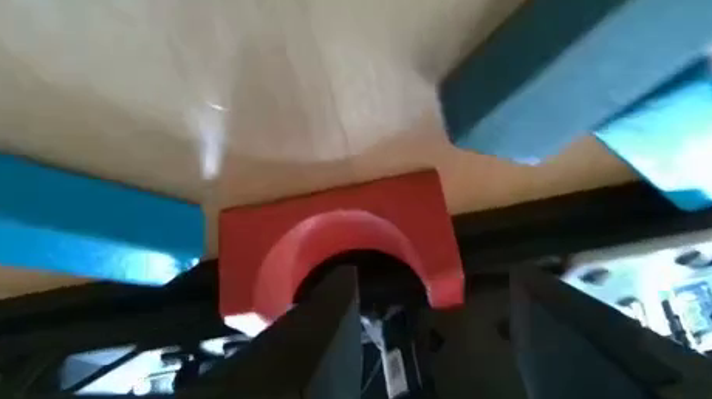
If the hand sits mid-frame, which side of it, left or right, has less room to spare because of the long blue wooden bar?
Left.
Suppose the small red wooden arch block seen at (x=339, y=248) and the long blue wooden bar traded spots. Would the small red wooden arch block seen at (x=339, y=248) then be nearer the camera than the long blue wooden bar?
Yes.
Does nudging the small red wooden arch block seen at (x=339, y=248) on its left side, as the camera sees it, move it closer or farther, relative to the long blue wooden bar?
Farther.
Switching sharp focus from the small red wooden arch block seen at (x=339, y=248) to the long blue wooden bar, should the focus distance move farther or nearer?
Nearer.
